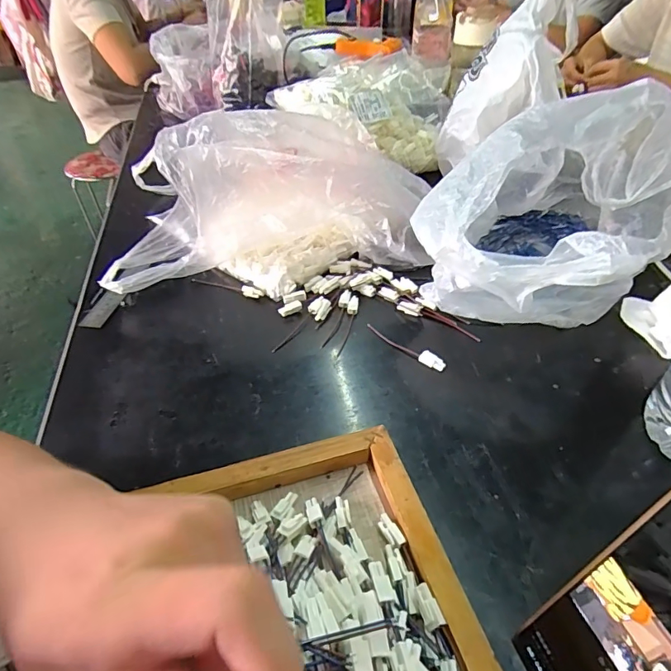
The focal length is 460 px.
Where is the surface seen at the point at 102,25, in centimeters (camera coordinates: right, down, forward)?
(-73.1, -96.7, 153.9)

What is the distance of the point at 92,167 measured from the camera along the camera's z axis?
2.033 metres

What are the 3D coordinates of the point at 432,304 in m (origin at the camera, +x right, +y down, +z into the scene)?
(0.109, -0.033, 0.526)

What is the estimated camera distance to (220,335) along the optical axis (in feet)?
1.679

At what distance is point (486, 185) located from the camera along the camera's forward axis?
1.509ft

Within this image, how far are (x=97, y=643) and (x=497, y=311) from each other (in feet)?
1.452

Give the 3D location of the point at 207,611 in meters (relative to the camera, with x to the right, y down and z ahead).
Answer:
(-0.034, 0.073, 0.117)

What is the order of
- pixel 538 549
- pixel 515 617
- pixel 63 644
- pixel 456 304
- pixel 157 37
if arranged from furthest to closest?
1. pixel 157 37
2. pixel 456 304
3. pixel 538 549
4. pixel 515 617
5. pixel 63 644

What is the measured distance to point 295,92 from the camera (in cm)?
81.6

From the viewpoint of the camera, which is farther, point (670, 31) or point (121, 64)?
point (121, 64)

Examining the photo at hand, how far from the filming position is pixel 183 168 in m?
0.513

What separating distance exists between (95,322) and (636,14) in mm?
1584

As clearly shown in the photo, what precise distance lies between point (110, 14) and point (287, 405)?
1.651 meters

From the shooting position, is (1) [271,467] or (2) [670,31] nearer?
(1) [271,467]

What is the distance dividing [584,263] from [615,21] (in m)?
1.421

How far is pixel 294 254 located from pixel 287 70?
0.775 metres

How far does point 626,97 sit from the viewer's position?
1.715ft

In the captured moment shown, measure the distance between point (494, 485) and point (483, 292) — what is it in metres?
0.198

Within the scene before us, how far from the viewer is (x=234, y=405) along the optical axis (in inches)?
16.92

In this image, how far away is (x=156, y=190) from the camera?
2.597 ft

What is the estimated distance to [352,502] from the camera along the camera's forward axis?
0.345m

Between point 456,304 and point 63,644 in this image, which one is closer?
point 63,644

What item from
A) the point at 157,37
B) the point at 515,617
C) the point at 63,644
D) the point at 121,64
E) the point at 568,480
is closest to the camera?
the point at 63,644
